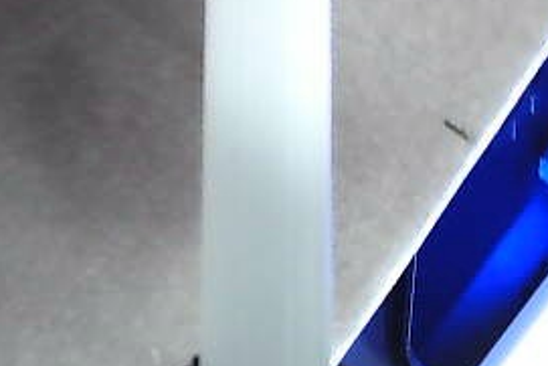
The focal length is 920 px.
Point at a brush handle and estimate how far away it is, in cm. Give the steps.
Position in the image: (265, 134)
Edge pixels: (203, 211), (330, 212)
Apparent span = sqrt((330 - 203)**2 + (212 - 211)**2) = 127 px
True span ~ 1.6 cm
Depth = focal length * true span / apparent span = 920 * 1.6 / 127 = 11.6 cm
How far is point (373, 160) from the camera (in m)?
0.262
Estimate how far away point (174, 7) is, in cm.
26.5
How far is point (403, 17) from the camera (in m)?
0.260
